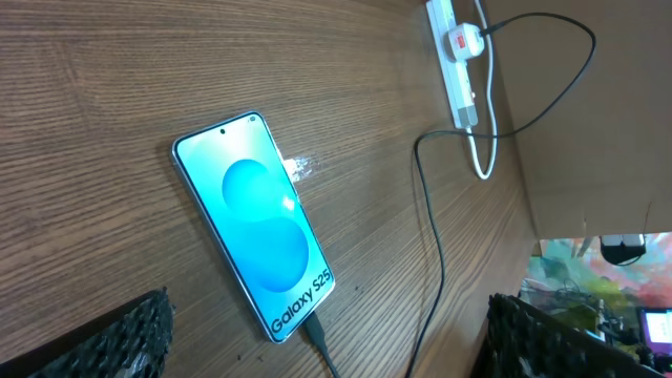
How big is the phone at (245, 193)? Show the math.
Physical size ≈ 14.3 cm
Edge pixels: (212, 126), (306, 315)
Apparent size = √((306 − 212)² + (315 − 126)²) = 211 px
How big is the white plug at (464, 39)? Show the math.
Physical size ≈ 4.8 cm
Edge pixels: (460, 25), (471, 57)
Apparent size = √((471 − 460)² + (57 − 25)²) = 34 px
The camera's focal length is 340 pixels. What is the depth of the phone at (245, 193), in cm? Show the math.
Distance = focal length × physical size / apparent size = 340 × 14.3 / 211 = 23.0 cm
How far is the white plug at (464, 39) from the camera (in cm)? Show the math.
Distance = focal length × physical size / apparent size = 340 × 4.8 / 34 = 48.0 cm
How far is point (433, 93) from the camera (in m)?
0.488
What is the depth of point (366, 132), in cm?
34.6
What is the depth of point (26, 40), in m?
0.152
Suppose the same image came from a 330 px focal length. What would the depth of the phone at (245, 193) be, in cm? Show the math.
Distance = focal length × physical size / apparent size = 330 × 14.3 / 211 = 22.4 cm
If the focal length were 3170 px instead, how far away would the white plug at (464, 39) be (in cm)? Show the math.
Distance = focal length × physical size / apparent size = 3170 × 4.8 / 34 = 447.5 cm
